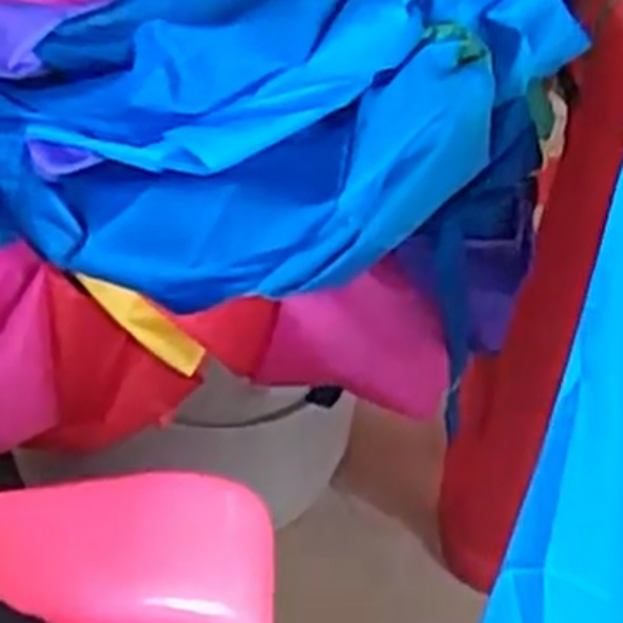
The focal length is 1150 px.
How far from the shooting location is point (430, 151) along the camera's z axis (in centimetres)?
60.5

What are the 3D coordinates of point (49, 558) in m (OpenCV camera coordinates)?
(-0.078, 0.073, 0.361)

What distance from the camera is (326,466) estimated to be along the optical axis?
3.163 ft

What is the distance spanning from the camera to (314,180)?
1.948ft

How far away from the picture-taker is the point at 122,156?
58.6 centimetres

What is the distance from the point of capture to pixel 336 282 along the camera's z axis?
0.628 m

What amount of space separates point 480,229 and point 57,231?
25.4cm

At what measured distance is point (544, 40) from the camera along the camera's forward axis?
27.06 inches

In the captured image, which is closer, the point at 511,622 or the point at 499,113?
the point at 511,622

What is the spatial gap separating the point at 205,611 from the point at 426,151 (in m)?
0.311

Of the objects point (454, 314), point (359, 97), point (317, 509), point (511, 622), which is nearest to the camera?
point (511, 622)

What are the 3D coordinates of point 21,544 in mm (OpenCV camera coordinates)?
(-88, 70, 366)

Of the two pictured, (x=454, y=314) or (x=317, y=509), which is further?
(x=317, y=509)

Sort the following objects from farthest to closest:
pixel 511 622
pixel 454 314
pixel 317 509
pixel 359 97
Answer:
pixel 317 509 → pixel 454 314 → pixel 359 97 → pixel 511 622

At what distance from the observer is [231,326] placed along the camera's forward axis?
0.646 m

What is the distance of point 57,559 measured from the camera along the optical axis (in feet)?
1.183

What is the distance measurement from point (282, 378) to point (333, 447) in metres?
0.293

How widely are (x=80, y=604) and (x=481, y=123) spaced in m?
0.381

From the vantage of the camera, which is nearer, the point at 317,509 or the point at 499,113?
the point at 499,113

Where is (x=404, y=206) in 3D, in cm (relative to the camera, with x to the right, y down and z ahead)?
(5.0, -5.7, 61.4)

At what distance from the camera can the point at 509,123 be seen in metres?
0.660

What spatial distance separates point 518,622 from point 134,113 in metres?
0.303

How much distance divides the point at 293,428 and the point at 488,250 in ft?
0.842
